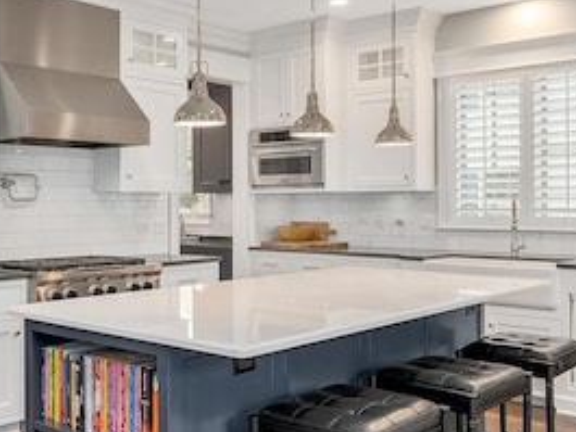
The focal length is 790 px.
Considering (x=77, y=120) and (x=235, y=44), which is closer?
(x=77, y=120)

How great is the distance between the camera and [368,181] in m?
6.14

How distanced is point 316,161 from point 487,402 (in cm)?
349

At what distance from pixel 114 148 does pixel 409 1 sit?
7.43 ft

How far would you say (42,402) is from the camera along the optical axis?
2.83 meters

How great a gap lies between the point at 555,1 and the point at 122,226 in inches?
131

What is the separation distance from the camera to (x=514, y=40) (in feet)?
18.6

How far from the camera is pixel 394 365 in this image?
323cm

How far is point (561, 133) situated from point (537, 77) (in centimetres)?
43

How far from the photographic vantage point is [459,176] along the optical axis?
5997mm

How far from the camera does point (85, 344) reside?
283cm

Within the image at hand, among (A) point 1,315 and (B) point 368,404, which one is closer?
(B) point 368,404

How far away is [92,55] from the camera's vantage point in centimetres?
490

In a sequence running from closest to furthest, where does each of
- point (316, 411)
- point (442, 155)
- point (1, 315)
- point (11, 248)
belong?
1. point (316, 411)
2. point (1, 315)
3. point (11, 248)
4. point (442, 155)

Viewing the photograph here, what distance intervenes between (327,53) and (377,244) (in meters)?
1.56

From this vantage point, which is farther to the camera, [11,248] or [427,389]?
[11,248]

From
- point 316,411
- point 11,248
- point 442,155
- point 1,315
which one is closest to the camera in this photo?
point 316,411

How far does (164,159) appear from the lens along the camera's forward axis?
5410 millimetres

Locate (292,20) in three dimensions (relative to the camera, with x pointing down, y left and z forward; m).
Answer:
(-1.52, -0.02, 6.14)

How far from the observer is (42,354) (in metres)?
2.83

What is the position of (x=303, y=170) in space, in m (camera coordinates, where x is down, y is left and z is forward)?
(-0.36, -0.10, 6.29)

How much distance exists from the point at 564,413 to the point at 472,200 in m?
1.66

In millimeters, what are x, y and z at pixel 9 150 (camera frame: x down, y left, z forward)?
(-412, 1756, 4839)
